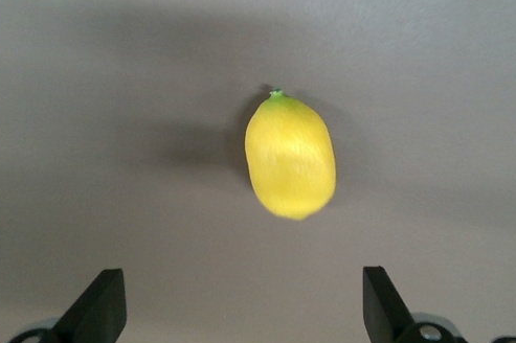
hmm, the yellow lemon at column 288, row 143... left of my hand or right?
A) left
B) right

B) right

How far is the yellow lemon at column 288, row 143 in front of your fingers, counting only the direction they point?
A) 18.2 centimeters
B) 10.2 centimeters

B) 10.2 centimeters

